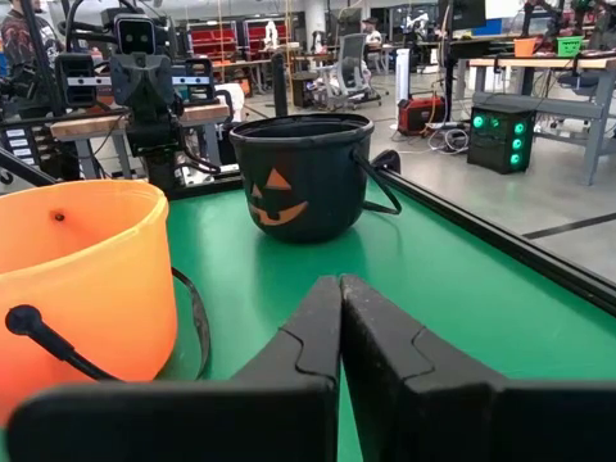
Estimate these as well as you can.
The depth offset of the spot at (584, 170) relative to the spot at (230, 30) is -4.6 ft.
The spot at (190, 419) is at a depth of 0.1 ft.
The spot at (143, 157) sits 2.3 ft from the camera.
